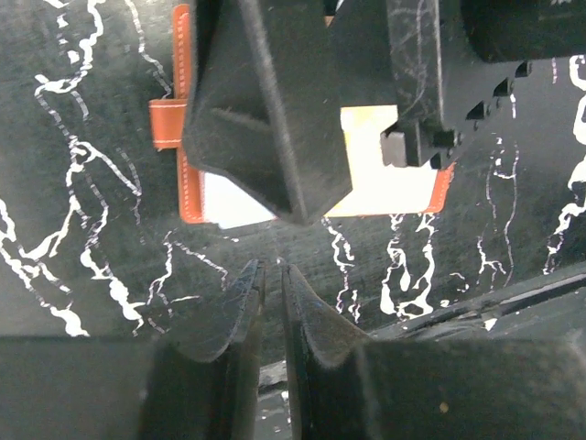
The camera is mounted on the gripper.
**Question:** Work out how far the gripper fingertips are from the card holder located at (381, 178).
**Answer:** ~4.0 inches.

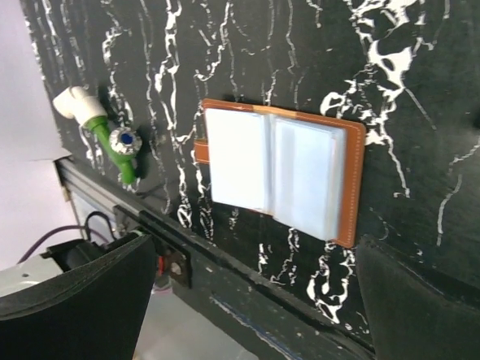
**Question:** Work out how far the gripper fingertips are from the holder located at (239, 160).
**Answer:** ~7.0 inches.

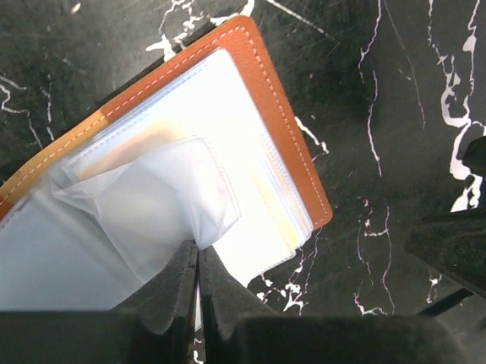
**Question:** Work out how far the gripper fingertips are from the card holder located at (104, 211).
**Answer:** ~1.6 inches.

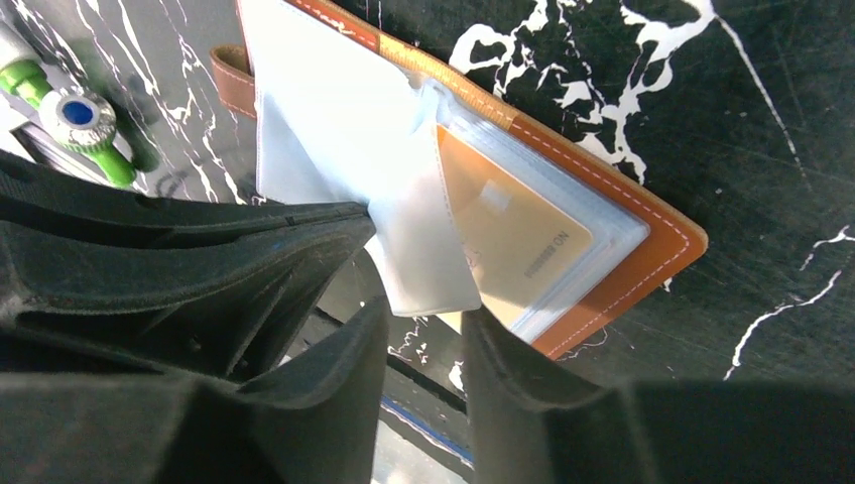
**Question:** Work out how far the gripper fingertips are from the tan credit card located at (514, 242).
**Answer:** ~1.5 inches.

